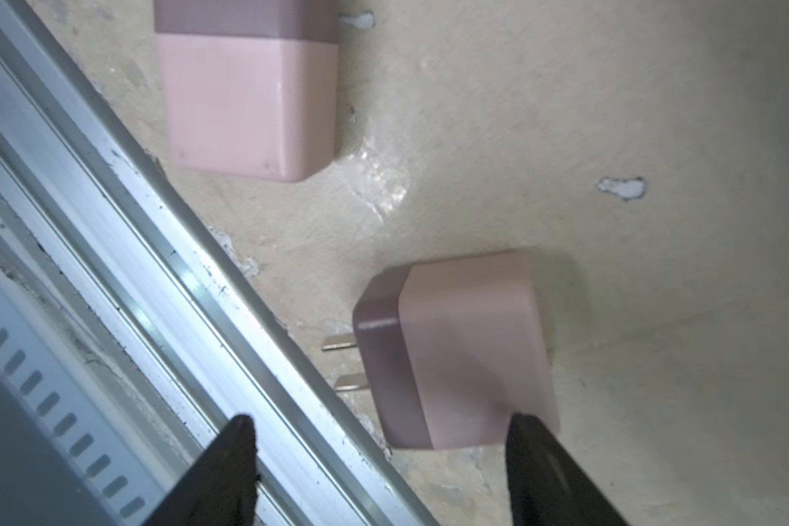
Q1. How far should the hand move laterally to line up with the dusty pink plug at (x=248, y=25)? Use a full sentence.
A1. Measured left/right from the fingertips, the dusty pink plug at (x=248, y=25) sits 1.2 inches to the left.

Q2. Along the line the hand is pointing, how far ahead of the fingertips does the dusty pink plug at (x=248, y=25) lie? Use a full sentence.
A2. Along the gripper's pointing direction, the dusty pink plug at (x=248, y=25) lies ahead of the fingertips by 1.6 inches.

